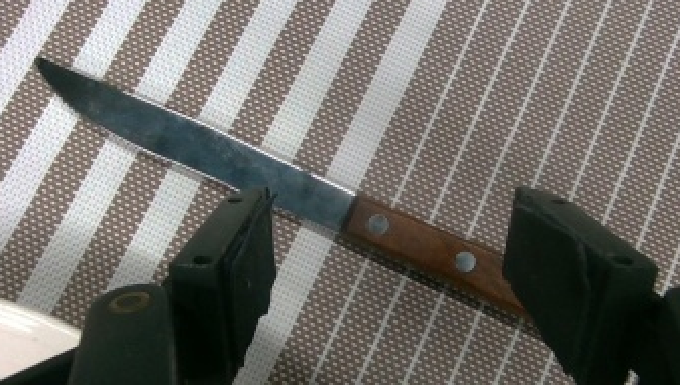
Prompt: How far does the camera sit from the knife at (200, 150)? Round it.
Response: 14 centimetres

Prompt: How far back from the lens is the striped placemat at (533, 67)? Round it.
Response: 14 centimetres

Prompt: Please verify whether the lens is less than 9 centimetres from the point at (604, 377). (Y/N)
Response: Y

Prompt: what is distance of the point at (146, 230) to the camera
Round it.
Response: 14 centimetres

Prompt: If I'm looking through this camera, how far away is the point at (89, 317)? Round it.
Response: 7 centimetres

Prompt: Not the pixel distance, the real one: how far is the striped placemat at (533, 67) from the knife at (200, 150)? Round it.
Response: 11 centimetres

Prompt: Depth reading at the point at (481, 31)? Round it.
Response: 15 centimetres

